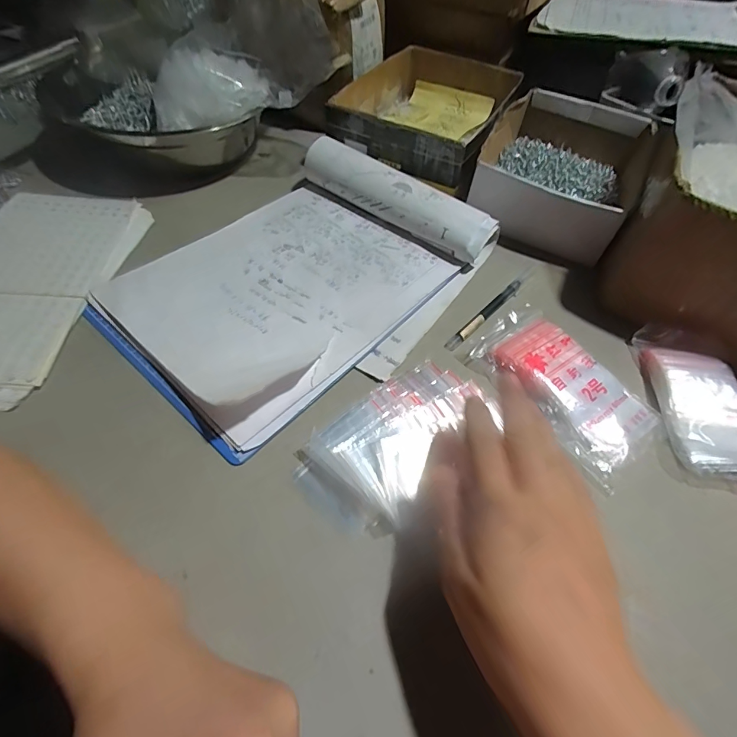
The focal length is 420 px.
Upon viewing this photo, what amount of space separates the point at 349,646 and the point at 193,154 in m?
0.516

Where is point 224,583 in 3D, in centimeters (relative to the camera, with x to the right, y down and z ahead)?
(-8.4, 12.5, 24.3)

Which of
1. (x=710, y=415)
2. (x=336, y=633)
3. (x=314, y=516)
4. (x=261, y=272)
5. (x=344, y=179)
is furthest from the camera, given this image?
(x=344, y=179)

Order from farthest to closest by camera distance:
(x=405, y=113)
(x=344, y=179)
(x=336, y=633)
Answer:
(x=405, y=113) > (x=344, y=179) > (x=336, y=633)

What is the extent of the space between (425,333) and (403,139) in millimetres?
241

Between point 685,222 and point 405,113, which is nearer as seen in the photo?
point 685,222

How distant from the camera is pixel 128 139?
45.6cm

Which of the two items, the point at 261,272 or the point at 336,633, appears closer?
the point at 336,633

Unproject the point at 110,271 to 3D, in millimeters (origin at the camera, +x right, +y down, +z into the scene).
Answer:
(-244, -92, 395)

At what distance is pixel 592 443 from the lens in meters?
0.311

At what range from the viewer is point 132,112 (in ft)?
1.709

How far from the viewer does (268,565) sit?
25.2 cm

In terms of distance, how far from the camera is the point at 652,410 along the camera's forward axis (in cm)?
33.3

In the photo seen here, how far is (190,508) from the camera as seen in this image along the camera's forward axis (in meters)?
0.268

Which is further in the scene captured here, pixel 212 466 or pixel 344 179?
pixel 344 179

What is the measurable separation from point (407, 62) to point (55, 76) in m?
0.460

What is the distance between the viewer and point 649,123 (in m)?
0.528

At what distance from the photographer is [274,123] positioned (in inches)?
23.17

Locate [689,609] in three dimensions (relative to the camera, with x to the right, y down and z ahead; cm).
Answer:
(19.5, 14.7, 25.4)

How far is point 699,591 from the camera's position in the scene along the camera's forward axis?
0.859ft

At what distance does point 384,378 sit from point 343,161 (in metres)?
0.264

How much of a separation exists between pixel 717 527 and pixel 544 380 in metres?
0.149

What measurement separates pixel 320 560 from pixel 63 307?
307 mm
